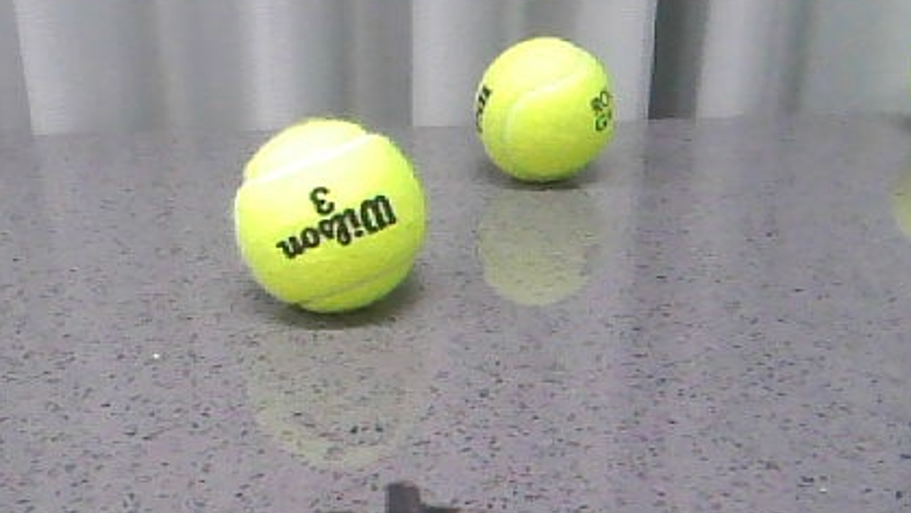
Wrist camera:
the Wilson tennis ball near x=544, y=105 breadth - 66 mm
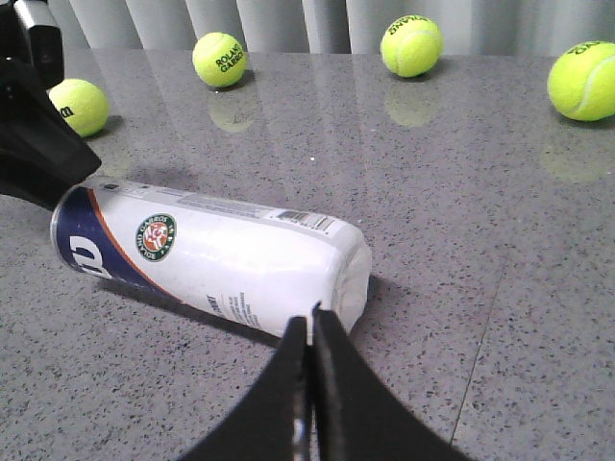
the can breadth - 67 mm
